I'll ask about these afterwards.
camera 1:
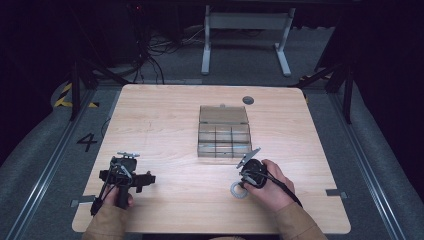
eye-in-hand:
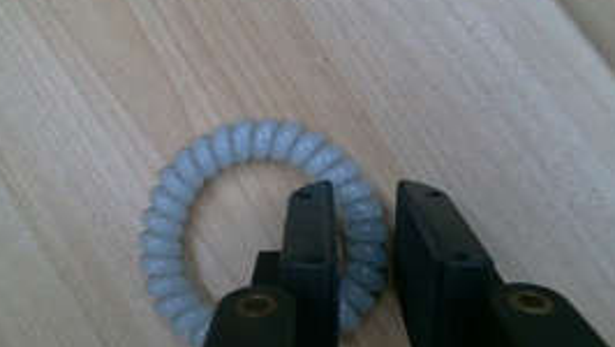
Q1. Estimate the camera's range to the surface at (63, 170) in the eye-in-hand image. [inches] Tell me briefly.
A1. Roughly 4.6 inches from the viewpoint.

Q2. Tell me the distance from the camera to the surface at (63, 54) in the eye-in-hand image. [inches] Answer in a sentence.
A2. The depth is 4.7 inches.

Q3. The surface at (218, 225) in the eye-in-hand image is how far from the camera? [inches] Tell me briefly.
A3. 4.4 inches from the camera.

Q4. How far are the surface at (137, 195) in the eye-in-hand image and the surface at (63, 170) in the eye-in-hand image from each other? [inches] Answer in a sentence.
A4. It comes to 0.7 inches.

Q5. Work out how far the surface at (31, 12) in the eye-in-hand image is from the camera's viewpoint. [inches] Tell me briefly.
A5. Roughly 4.7 inches from the viewpoint.

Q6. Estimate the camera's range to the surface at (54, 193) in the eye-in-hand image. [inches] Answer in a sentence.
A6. It's about 4.6 inches away.

